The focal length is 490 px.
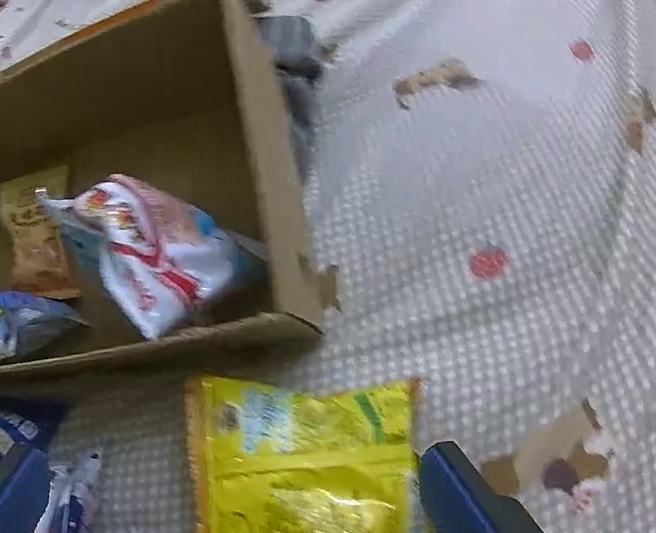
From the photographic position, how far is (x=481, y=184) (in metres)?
0.297

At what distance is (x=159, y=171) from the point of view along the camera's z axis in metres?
0.322

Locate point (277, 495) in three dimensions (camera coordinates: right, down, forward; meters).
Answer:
(-0.017, 0.087, 0.172)

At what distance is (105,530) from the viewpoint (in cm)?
21.4

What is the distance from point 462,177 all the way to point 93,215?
0.219 meters

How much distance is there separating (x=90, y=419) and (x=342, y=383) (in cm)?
15.0

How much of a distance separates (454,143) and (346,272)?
0.397 ft

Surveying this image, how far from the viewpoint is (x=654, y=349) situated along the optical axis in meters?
0.207

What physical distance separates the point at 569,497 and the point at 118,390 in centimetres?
25.0

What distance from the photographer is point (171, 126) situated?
0.330 meters

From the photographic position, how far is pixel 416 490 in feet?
0.602

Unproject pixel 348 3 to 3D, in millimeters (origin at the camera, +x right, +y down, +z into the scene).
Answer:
(33, -275, 465)

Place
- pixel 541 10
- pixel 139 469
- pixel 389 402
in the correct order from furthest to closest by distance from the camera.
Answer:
1. pixel 541 10
2. pixel 139 469
3. pixel 389 402

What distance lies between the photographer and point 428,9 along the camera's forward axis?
0.419 m

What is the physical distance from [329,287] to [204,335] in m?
0.109

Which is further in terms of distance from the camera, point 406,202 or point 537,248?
point 406,202

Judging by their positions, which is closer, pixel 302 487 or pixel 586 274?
pixel 302 487

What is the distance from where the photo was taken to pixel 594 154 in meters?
0.281

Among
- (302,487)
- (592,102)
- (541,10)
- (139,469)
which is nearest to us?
(302,487)

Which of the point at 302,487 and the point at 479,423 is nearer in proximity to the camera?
the point at 302,487

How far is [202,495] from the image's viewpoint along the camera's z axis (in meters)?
0.178

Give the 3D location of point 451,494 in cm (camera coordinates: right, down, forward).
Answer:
(2.7, 4.6, 9.2)

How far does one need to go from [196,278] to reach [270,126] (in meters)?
0.085
